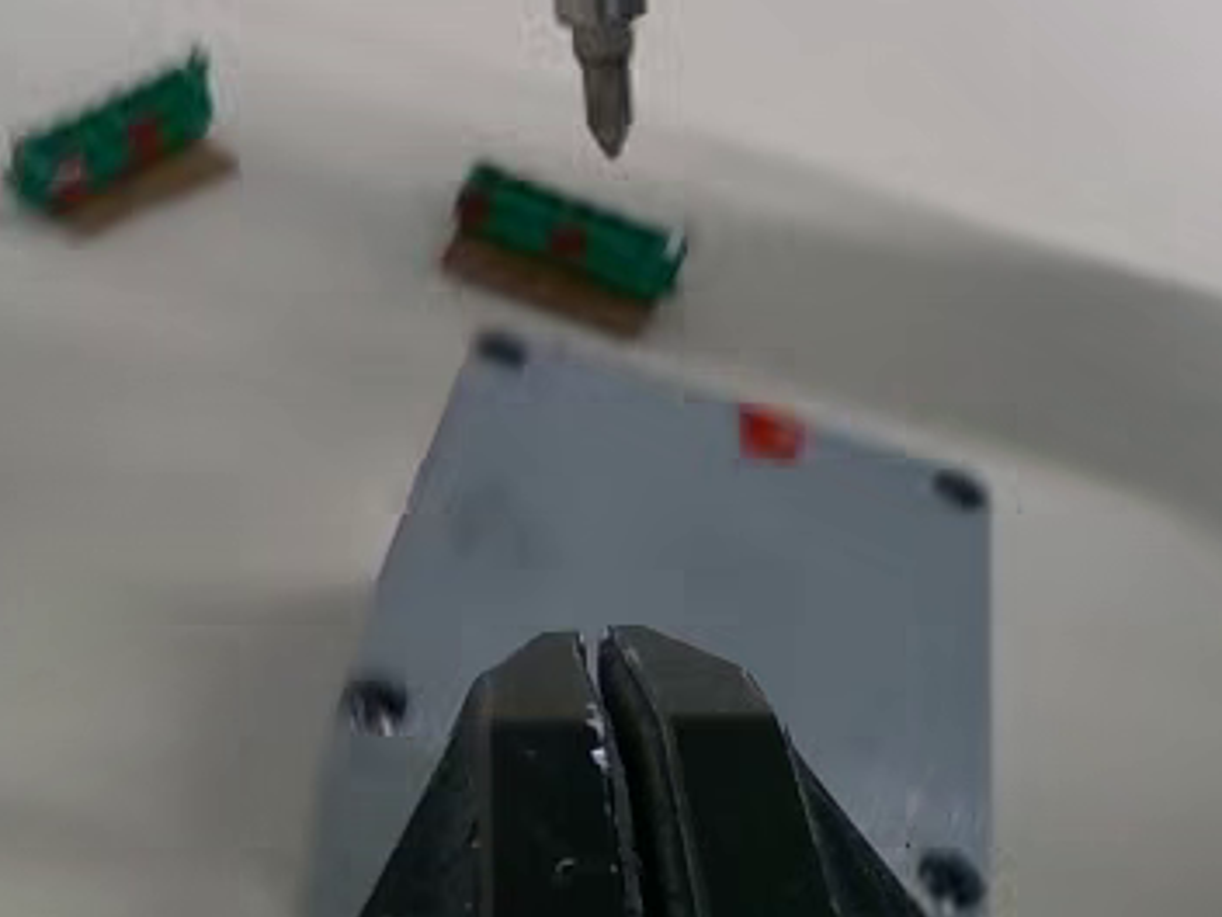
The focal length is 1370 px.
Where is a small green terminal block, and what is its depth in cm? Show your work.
Pixel: (151, 119)
Endpoints: (11, 190), (209, 91)
Apparent size = sqrt((209 - 11)**2 + (190 - 91)**2) = 221 px
Physical size ~ 4.4 cm
Distance from the camera = focal length * physical size / apparent size = 1370 * 4.4 / 221 = 27.3 cm
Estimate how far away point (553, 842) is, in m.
0.068
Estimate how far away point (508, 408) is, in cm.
17.0
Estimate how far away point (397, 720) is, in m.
0.137
